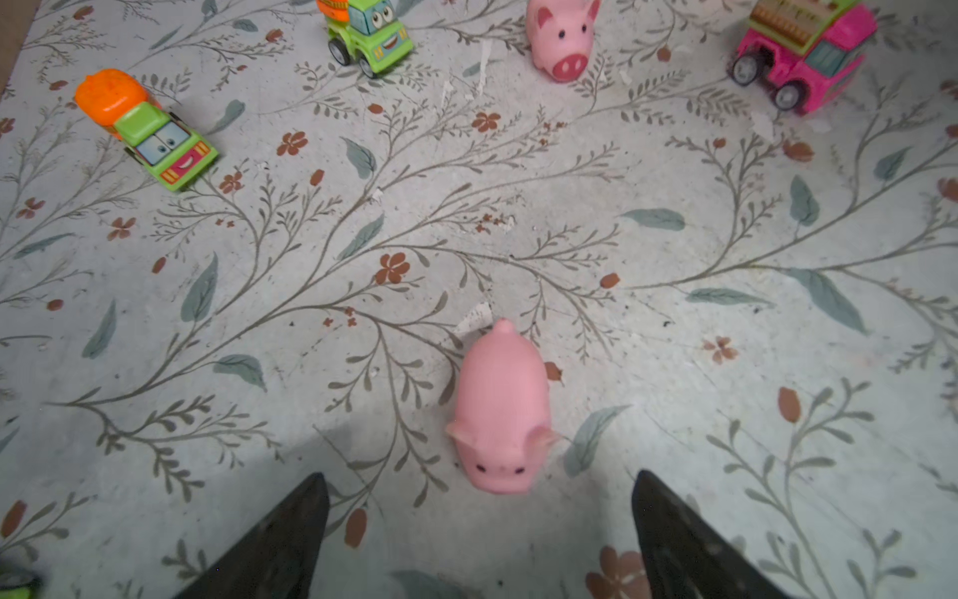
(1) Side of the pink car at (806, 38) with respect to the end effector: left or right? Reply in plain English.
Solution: My answer: right.
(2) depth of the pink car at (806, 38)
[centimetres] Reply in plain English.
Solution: Around 14.1 centimeters.
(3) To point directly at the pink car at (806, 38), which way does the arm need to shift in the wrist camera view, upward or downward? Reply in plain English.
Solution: The gripper should go up.
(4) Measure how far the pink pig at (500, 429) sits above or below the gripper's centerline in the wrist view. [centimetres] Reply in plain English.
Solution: Approximately 1.3 centimeters up.
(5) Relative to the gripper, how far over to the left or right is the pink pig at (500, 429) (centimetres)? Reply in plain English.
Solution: 0.7 centimeters right or so.
